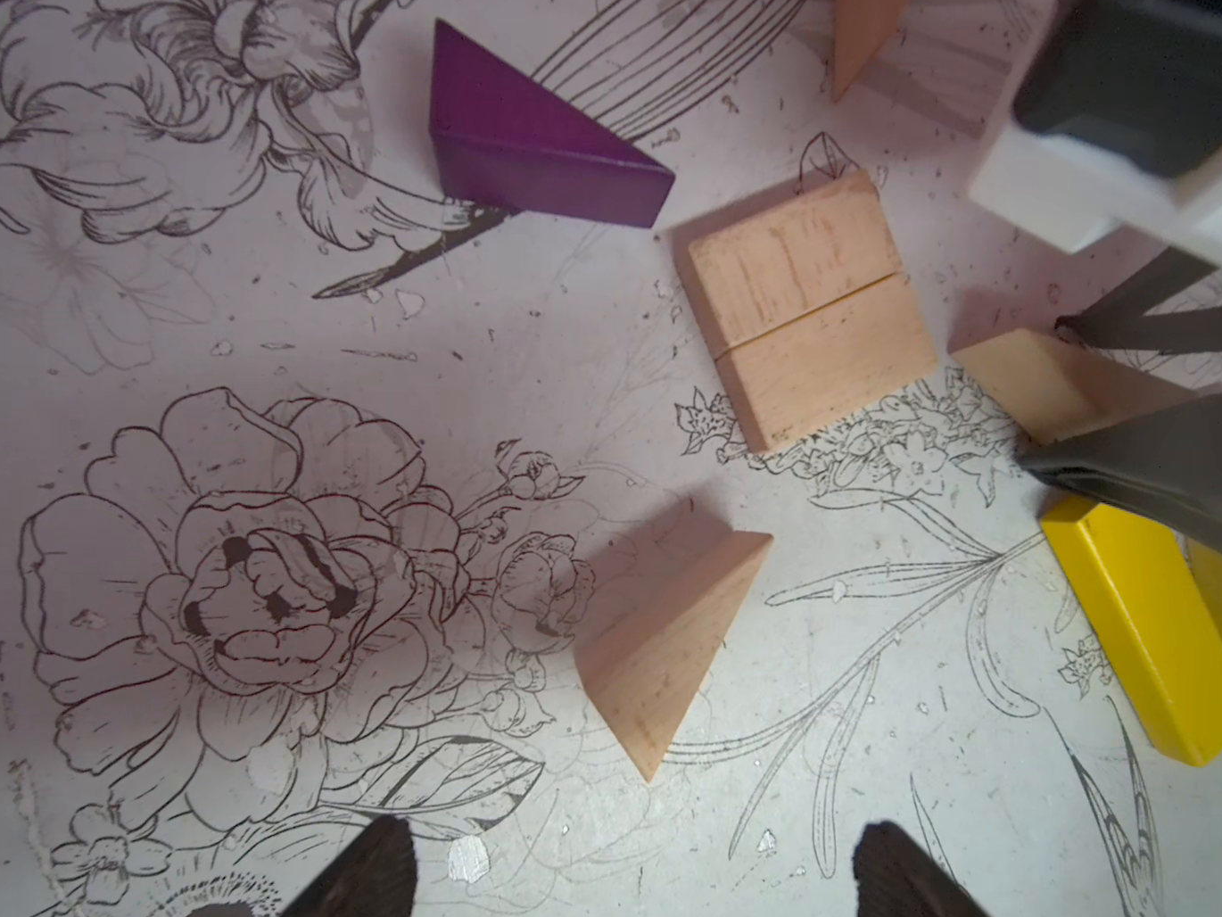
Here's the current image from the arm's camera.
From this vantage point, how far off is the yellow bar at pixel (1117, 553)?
190 millimeters

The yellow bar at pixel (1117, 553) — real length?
93 millimeters

